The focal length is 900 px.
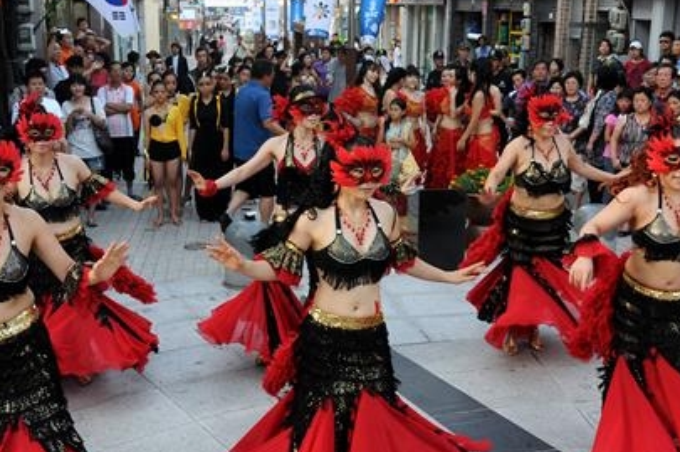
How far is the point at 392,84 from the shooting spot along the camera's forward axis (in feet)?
36.8

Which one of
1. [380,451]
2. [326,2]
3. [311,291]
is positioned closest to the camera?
[380,451]

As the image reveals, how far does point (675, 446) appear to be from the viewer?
4.45 metres

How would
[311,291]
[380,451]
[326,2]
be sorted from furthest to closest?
[326,2] > [311,291] > [380,451]

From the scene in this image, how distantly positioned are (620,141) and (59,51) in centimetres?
780

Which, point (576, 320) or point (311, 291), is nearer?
point (311, 291)

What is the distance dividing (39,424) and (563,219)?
401cm

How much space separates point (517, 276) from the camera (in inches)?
253

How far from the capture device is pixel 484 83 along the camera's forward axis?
10483 millimetres

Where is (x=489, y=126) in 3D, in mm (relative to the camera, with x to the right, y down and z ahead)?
(1757, -1163, 10633)

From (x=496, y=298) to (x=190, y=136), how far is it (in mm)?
6073

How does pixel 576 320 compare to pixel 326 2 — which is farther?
pixel 326 2

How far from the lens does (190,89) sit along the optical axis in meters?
15.7

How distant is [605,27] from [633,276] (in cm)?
1567

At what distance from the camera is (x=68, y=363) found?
226 inches

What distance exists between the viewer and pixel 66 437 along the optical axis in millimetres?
4068

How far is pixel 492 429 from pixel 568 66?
1688 cm

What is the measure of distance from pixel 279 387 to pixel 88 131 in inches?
263

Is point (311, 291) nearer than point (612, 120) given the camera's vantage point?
Yes

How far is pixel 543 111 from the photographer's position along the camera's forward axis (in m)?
6.26

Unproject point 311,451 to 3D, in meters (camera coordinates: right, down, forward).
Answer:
(-0.13, 1.02, 4.03)

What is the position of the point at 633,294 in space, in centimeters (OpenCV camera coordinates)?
(155, 37, 476)

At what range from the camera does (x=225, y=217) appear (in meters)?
7.28
